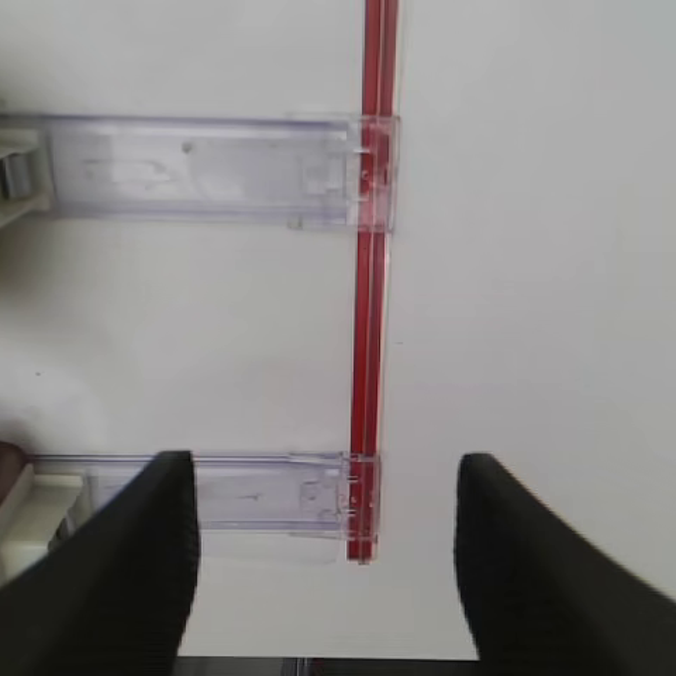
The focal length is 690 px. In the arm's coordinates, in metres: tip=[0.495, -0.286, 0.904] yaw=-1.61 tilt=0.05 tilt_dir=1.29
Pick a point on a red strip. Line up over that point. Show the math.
Red strip: at (369, 324)
Where the gripper would land: (344, 271)
Error right in the image ≈ 0.009 m
Error up in the image ≈ -0.021 m
Image right, in the arm's axes = (cos(yaw), sin(yaw)) = (cos(-1.61), sin(-1.61)) = (-0.039, -0.999)
Image up, in the arm's axes = (-sin(yaw), cos(yaw)) = (0.999, -0.039)
Move = error right × image right + error up × image up = 0.009 × (-0.039, -0.999) + (-0.021) × (0.999, -0.039) = (-0.021, -0.008) m
Target = tip + move = (0.495, -0.286) + (-0.021, -0.008) = (0.474, -0.294) m
Distance to move = √((-0.021)² + (-0.008)²) = 0.022 m
Already lined up (within 0.02 m)? 0.022 ≥ 0.02, so no
